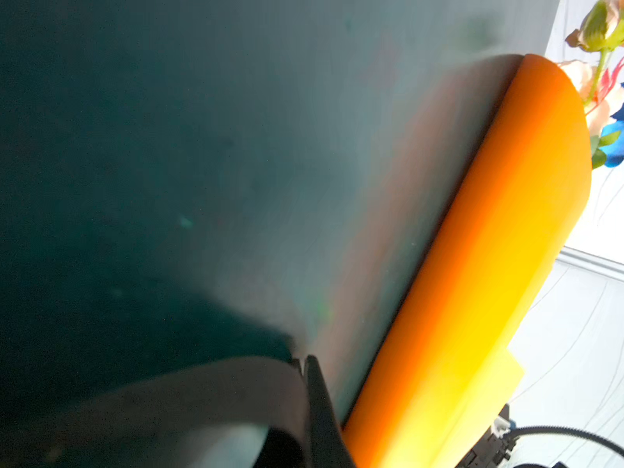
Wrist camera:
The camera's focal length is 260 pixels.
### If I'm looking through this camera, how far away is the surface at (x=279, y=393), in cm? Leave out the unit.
7.6

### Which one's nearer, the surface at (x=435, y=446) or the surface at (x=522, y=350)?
surface at (x=435, y=446)

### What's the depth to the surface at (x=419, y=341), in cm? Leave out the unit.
16.5

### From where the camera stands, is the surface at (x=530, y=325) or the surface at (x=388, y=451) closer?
surface at (x=388, y=451)

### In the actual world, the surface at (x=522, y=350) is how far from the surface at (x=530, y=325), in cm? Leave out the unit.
6.0

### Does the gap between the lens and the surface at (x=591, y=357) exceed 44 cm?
yes

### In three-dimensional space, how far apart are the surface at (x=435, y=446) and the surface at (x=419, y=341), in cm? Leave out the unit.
6.6

